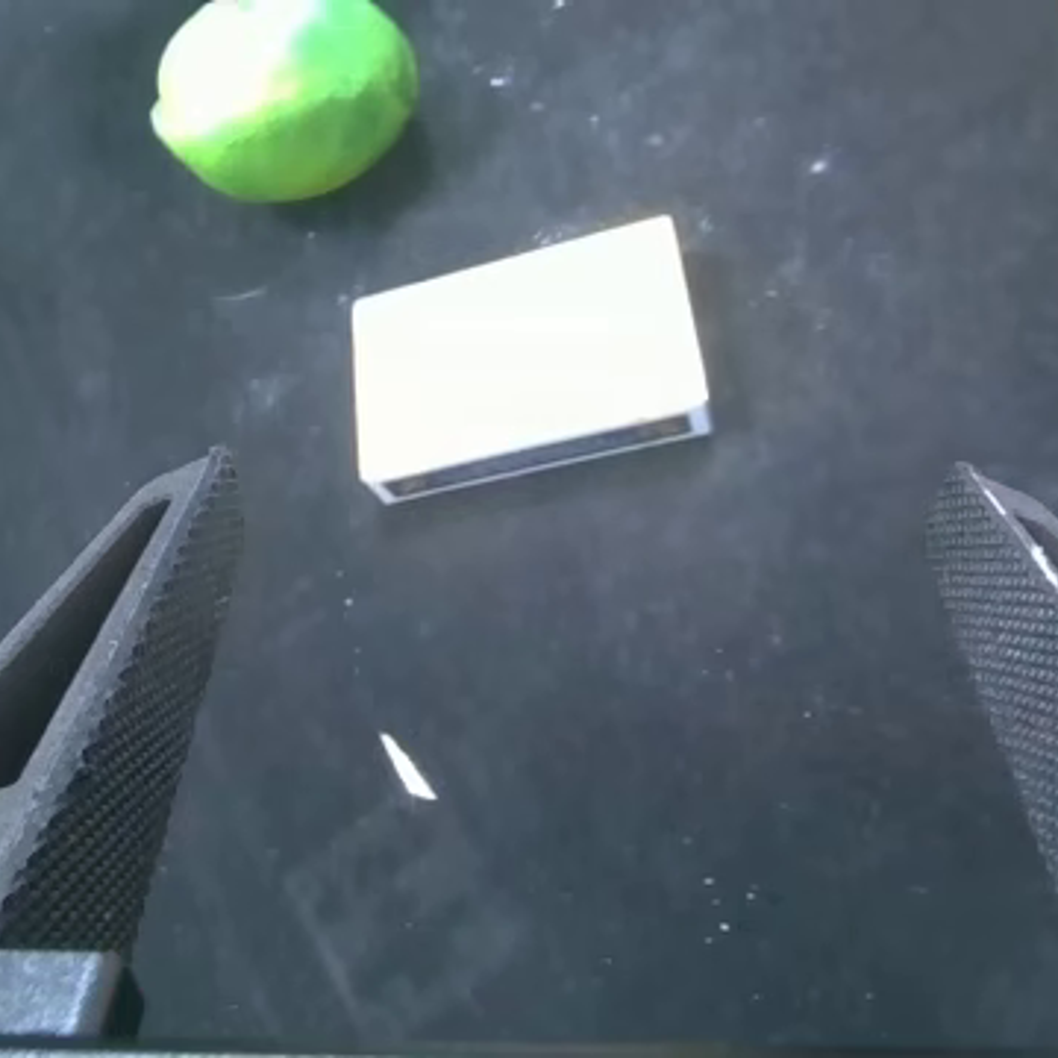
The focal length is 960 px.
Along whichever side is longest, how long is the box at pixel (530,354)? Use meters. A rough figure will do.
about 0.10 meters
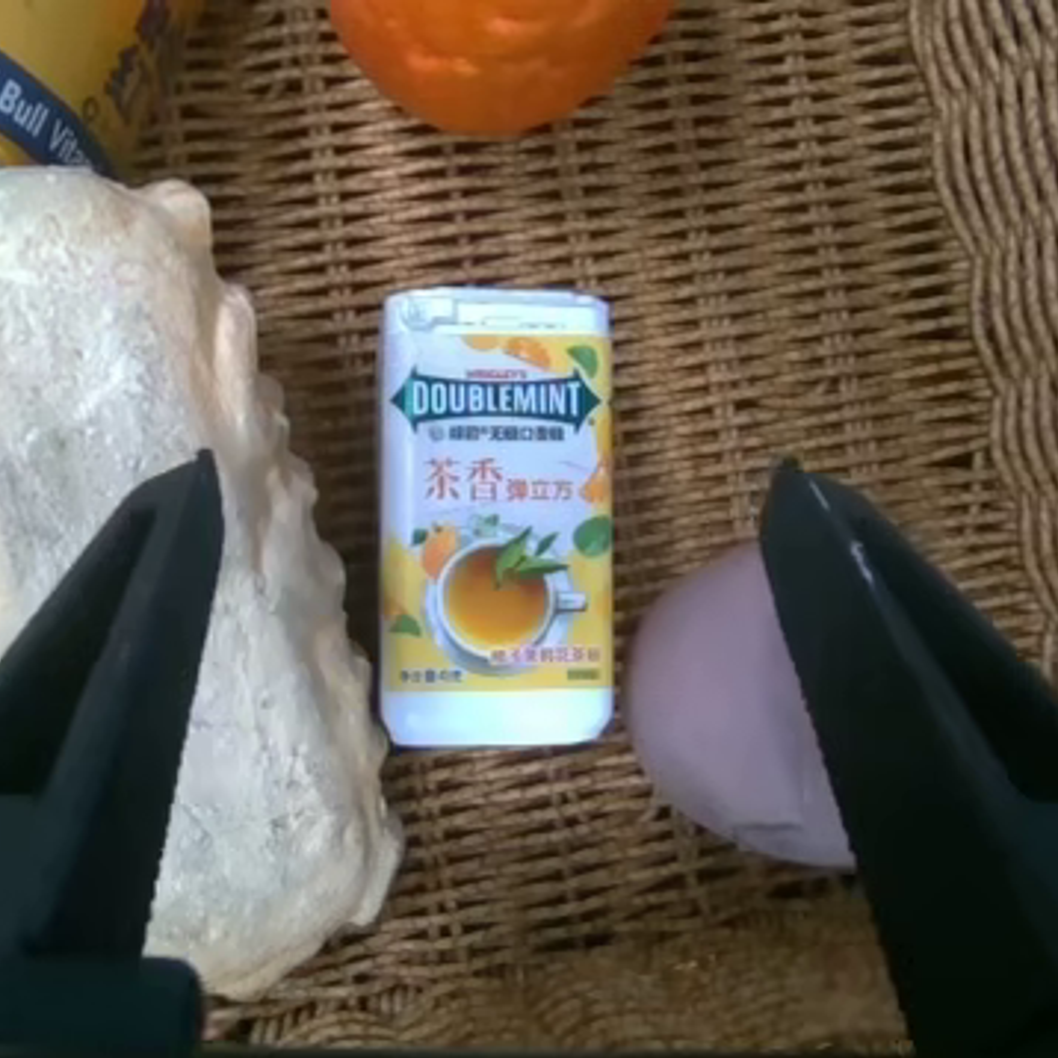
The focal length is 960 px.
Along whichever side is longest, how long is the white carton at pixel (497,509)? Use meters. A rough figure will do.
about 0.08 meters
